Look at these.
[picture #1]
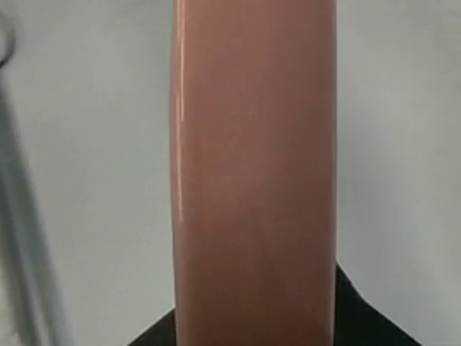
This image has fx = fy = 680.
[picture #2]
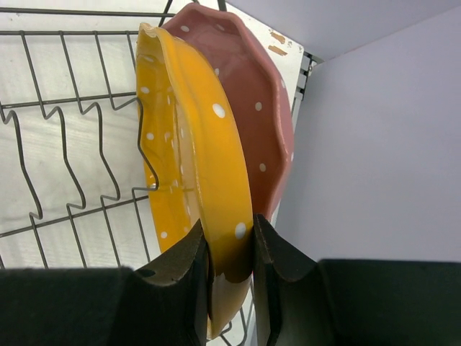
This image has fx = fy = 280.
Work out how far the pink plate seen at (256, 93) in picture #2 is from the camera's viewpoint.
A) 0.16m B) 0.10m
A
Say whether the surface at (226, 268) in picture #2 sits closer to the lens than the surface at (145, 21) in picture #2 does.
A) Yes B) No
A
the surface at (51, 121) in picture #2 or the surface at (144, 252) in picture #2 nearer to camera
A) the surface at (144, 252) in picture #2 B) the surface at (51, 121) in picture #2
B
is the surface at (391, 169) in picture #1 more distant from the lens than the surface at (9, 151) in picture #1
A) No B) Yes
A
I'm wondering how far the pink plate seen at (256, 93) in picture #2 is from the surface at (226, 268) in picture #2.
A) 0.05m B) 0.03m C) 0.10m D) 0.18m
C
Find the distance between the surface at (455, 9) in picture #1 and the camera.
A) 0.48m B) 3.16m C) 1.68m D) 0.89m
A
